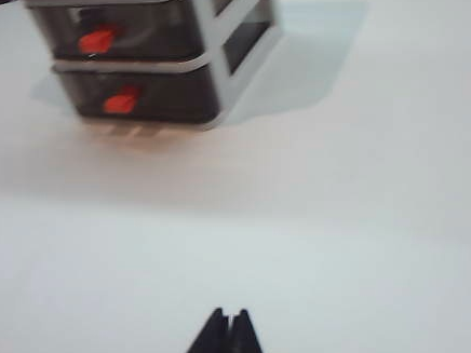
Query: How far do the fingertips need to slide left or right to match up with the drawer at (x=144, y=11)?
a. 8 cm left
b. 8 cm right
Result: a.
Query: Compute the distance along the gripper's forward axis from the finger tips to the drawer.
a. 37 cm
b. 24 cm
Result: b.
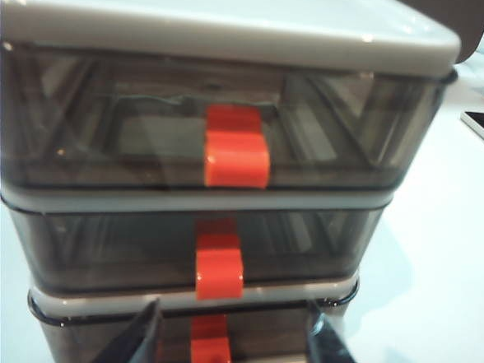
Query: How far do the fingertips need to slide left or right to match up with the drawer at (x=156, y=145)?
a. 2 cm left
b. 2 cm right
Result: a.
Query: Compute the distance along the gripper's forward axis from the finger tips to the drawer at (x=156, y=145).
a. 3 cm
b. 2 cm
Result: a.
